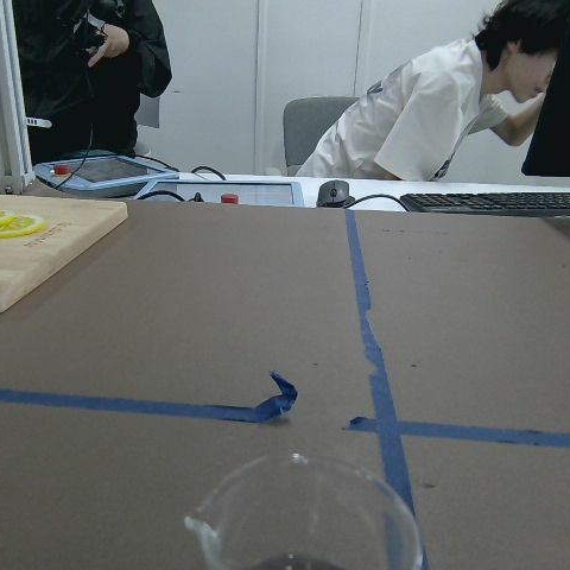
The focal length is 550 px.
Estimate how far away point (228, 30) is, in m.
2.317
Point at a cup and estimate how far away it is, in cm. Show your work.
Location: (293, 511)
Edge pixels: (194, 511), (409, 511)
Apparent size = 409 - 194 = 215 px
True size: about 8.1 cm
Distance from the camera = focal length * true size / apparent size = 550 * 8.1 / 215 = 20.7 cm
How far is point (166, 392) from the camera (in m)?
0.280
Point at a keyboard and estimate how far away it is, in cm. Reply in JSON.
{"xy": [537, 204], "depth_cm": 101.9}
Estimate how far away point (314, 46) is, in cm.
231.4
